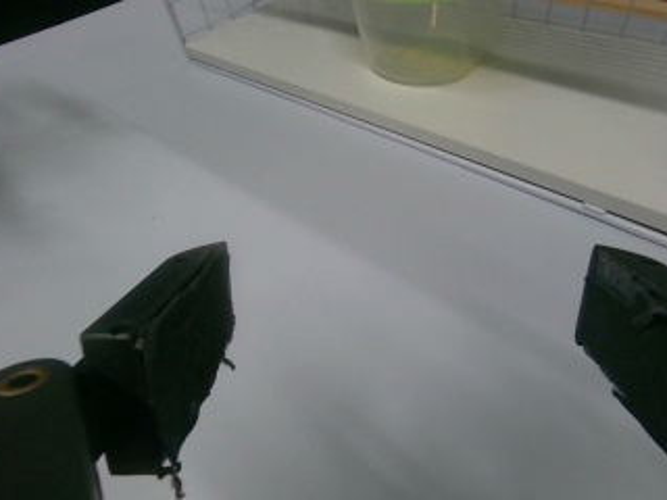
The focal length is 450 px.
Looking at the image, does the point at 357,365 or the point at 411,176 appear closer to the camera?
the point at 357,365

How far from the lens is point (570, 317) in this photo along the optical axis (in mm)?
172

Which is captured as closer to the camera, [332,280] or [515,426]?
[515,426]

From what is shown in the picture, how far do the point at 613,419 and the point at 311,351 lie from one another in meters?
0.109

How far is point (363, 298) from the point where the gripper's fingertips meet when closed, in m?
0.084

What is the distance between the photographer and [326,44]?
339 mm

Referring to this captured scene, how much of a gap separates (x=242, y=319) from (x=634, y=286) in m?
0.154

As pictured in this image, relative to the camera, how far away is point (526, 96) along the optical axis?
0.255 meters

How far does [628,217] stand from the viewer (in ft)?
0.631

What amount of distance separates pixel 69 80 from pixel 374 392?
0.383 meters

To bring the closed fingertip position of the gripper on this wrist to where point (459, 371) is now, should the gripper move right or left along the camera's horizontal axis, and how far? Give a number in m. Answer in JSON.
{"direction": "right", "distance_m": 0.031}

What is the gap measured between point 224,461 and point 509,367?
0.349 feet

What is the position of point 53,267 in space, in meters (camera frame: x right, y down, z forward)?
(-0.142, 0.009, 0.237)

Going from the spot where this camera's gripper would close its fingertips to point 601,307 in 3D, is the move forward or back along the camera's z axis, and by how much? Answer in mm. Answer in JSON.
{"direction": "back", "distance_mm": 28}

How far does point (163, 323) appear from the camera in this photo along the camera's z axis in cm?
6.8

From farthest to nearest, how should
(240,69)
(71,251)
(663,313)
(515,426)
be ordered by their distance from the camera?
(240,69) > (71,251) > (515,426) > (663,313)

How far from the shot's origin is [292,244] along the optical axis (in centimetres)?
22.3

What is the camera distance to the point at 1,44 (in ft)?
1.654

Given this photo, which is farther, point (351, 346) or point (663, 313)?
point (351, 346)

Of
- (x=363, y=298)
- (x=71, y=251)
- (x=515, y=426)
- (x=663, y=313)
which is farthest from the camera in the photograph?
(x=71, y=251)

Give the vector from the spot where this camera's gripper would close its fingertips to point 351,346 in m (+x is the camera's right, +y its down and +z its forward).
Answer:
(-0.008, 0.032, 0.068)

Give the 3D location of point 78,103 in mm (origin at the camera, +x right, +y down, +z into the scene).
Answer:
(-198, -115, 363)

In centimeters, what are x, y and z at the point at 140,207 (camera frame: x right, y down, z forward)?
(-10.8, -2.4, 26.1)

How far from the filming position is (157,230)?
9.67 inches

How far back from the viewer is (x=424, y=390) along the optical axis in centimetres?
16.2

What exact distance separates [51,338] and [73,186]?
0.378 feet

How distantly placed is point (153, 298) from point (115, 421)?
0.059 feet
